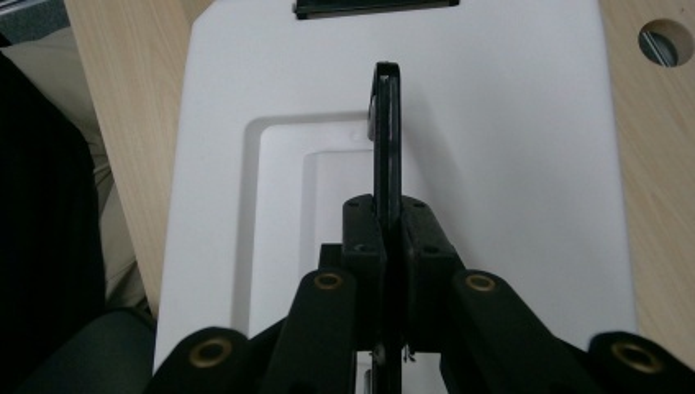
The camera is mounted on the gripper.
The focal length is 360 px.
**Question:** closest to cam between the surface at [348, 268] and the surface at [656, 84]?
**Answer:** the surface at [348, 268]

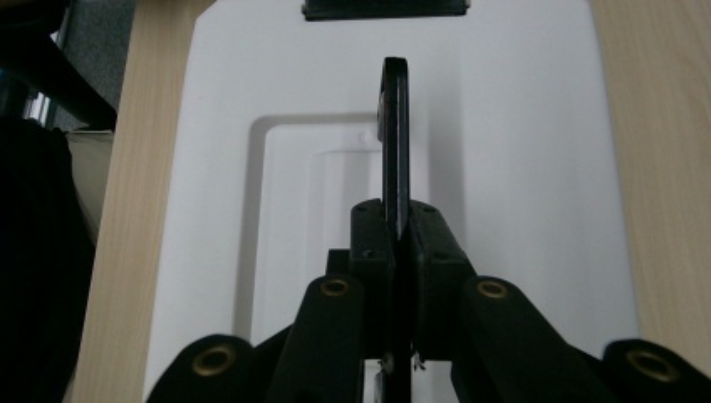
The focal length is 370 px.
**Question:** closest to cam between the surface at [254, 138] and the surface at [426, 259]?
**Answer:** the surface at [426, 259]

